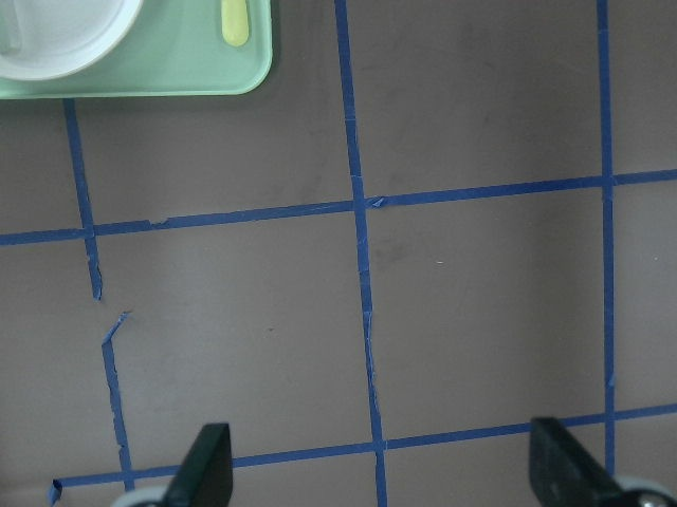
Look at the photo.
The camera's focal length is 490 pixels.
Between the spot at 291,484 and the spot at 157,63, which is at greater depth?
spot at 291,484
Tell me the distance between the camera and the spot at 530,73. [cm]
45
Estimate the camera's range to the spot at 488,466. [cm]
50
